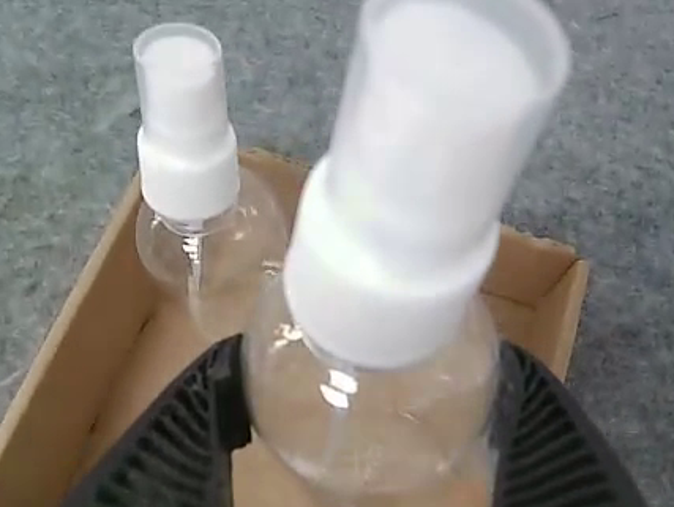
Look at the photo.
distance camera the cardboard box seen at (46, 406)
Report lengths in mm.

257 millimetres.

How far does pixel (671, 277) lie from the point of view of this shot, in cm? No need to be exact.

30 centimetres.

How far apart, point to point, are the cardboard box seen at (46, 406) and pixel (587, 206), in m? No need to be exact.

0.23 metres.

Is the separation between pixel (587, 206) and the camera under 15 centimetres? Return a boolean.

False

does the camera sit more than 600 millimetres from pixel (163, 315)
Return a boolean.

False

